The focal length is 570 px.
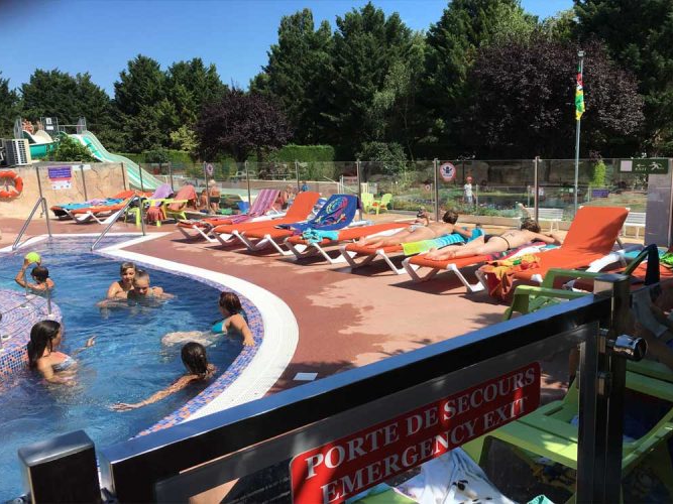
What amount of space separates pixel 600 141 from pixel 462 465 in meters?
25.9

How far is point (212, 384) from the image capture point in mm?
5156

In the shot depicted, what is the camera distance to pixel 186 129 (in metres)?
47.6

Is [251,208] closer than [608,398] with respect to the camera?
No

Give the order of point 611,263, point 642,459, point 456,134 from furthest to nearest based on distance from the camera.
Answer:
1. point 456,134
2. point 611,263
3. point 642,459

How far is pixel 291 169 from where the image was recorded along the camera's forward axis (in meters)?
20.7

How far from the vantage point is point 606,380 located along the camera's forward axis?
1.51 metres

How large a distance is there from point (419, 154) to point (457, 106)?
199 inches

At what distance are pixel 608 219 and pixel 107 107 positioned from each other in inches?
2307

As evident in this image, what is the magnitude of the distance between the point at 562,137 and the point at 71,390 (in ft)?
76.0

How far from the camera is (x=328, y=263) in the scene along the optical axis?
10463 mm

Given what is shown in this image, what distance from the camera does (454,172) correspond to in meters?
14.3

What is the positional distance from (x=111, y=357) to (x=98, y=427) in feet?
6.11

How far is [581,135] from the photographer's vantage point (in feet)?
79.3

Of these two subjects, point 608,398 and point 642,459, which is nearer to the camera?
point 608,398

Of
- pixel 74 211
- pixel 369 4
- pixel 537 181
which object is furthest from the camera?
pixel 369 4

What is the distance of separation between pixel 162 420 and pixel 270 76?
46.8 m

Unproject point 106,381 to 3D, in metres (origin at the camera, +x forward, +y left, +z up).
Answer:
(6.00, 2.41, -1.36)

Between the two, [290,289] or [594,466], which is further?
[290,289]

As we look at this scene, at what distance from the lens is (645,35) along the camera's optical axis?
85.2 ft

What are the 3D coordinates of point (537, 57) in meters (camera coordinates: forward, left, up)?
(23.45, -8.30, 8.03)

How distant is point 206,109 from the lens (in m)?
32.2

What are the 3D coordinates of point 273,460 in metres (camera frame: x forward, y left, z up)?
(0.93, 0.10, -0.34)
